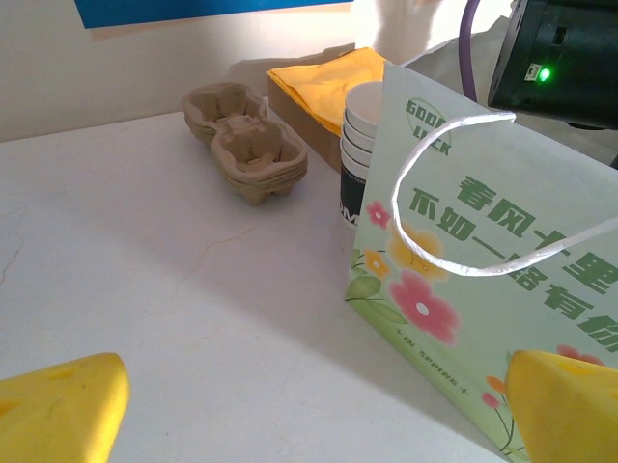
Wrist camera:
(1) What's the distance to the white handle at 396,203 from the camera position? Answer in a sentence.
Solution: That's 0.259 m.
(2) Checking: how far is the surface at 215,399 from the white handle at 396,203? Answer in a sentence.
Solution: It's about 0.232 m.
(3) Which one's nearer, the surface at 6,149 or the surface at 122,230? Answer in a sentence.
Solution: It looks like the surface at 122,230 is nearer.
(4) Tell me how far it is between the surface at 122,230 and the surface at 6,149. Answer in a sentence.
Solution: That's roughly 0.254 m.
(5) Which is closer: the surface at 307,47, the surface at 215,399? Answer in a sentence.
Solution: I'd say the surface at 215,399.
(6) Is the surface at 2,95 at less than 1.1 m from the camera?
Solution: yes
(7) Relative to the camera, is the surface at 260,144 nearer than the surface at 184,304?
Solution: no
